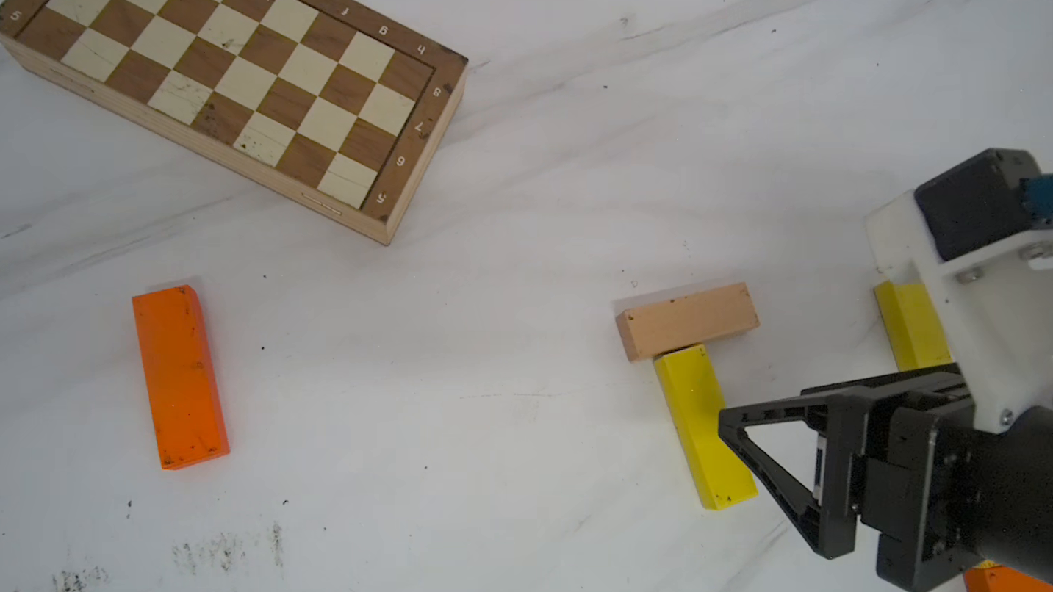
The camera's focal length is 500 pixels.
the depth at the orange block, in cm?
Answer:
25.9 cm
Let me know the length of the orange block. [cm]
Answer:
9.0 cm
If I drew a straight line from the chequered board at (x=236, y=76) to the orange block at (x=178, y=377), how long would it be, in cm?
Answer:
16.5 cm
